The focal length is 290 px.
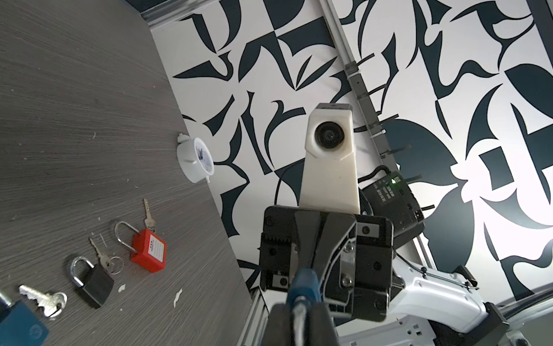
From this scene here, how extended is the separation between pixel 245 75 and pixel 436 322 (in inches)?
25.82

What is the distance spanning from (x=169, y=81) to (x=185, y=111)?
0.311 ft

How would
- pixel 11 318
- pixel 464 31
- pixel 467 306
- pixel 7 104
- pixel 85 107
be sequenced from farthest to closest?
pixel 464 31 > pixel 85 107 > pixel 467 306 > pixel 7 104 > pixel 11 318

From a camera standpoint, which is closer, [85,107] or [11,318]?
[11,318]

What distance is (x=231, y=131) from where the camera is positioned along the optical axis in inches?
31.04

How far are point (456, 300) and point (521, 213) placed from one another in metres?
0.522

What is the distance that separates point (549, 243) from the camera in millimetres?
708

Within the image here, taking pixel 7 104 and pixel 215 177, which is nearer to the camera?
pixel 7 104

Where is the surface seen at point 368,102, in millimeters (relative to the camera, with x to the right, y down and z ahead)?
(237, -168, 715)

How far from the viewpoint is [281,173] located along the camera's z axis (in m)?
0.780

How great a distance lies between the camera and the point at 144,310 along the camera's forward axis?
38.5cm

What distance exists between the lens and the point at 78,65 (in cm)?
42.3

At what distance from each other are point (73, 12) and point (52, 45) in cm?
10.1

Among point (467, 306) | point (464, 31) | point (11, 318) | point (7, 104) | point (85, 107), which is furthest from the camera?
point (464, 31)

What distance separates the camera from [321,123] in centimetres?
20.2

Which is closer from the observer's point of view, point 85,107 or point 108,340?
point 108,340

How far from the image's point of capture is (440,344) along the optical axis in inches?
16.66

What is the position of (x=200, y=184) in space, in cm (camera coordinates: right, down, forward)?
(-17.3, 2.2, 68.8)

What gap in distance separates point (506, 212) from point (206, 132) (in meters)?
0.814

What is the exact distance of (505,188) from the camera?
2.340ft

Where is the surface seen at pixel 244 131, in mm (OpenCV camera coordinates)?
(-83, -108, 785)

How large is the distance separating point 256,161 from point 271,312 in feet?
2.307

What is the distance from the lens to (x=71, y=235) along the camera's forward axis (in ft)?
1.056
